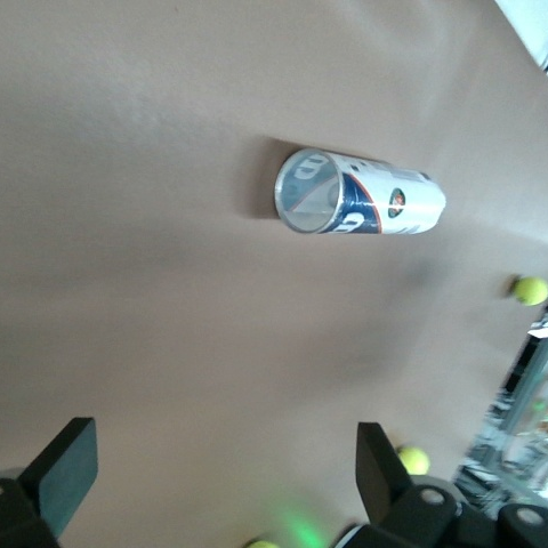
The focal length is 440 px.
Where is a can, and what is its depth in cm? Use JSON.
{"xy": [359, 194], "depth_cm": 39.5}
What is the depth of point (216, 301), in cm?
43.2
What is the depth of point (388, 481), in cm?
11.5
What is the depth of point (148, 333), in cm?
39.4
